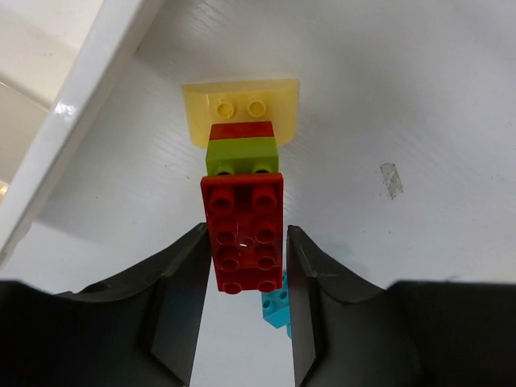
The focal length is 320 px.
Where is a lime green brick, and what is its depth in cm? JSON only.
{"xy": [237, 156], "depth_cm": 12.7}
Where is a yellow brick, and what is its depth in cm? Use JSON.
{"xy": [247, 101], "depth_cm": 15.2}
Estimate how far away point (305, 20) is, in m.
0.16
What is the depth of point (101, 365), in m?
0.06
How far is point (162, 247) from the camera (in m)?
0.24
